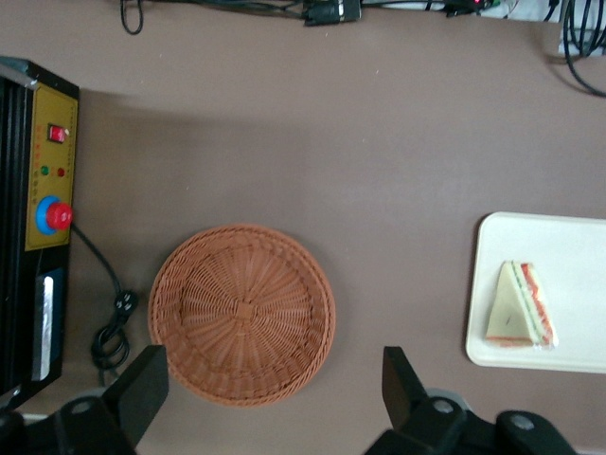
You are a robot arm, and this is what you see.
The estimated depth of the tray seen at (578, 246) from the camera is 24.7 in.
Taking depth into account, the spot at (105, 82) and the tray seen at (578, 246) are 33.0 in apart.
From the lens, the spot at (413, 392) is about 4.5 in away.
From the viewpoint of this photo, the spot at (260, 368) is 24.3 in away.
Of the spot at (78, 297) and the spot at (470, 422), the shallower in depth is the spot at (470, 422).
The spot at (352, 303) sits 24.7 in from the camera.
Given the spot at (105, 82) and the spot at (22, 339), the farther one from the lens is the spot at (105, 82).
